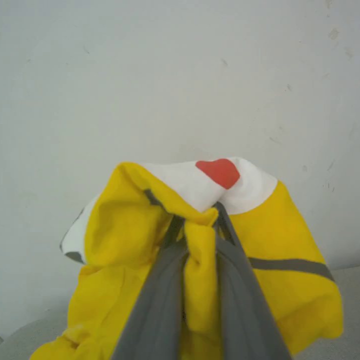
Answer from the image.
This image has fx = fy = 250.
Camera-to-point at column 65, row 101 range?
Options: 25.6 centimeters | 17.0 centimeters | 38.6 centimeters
38.6 centimeters
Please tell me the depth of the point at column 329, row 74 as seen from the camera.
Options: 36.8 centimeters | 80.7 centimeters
36.8 centimeters
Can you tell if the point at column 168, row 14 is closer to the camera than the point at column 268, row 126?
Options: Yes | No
Yes
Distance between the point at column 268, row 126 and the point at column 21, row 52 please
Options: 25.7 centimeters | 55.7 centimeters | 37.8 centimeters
37.8 centimeters
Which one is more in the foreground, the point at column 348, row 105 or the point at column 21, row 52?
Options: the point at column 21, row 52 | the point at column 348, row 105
the point at column 21, row 52
